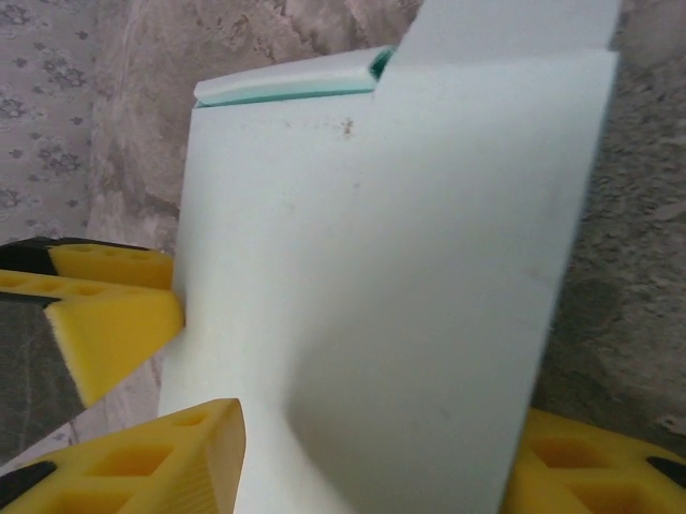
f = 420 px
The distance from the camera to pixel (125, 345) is 13.7 centimeters.
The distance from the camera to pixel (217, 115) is 13.9 centimeters.
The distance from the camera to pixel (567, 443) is 7.1 centimeters.
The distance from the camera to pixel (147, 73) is 35.3 centimeters.
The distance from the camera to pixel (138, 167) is 36.3 centimeters.
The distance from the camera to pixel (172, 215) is 29.4 centimeters.
